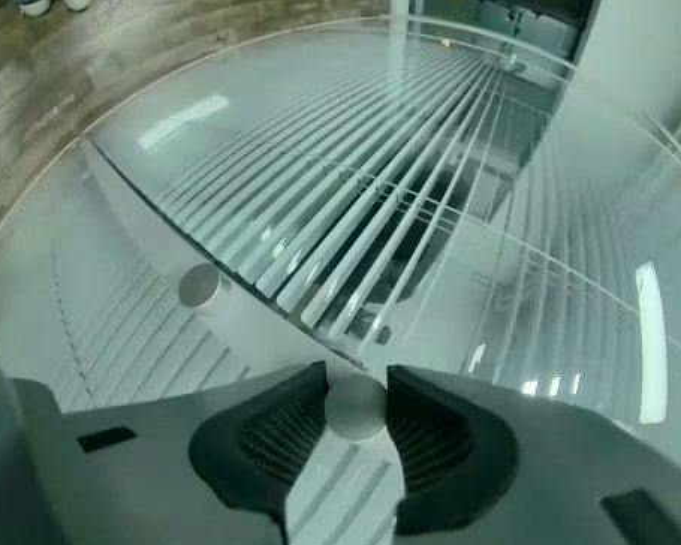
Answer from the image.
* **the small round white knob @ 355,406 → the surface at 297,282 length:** 0.108 m.
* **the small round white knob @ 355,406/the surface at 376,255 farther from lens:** The surface at 376,255.
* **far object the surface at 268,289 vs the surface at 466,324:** The surface at 268,289.
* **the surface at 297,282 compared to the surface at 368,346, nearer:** The surface at 368,346.
